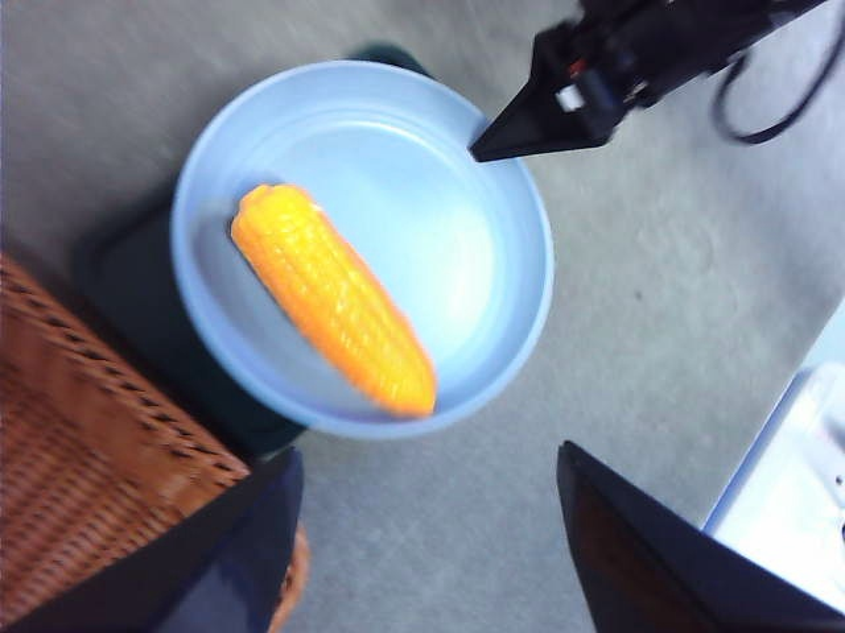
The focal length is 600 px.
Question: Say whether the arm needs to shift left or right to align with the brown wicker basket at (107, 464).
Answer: Left

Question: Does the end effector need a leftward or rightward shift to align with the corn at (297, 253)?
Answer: Left

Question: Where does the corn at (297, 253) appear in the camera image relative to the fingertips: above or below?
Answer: Above

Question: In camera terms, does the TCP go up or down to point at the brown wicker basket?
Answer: Down

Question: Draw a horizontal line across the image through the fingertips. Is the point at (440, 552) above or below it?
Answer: Below

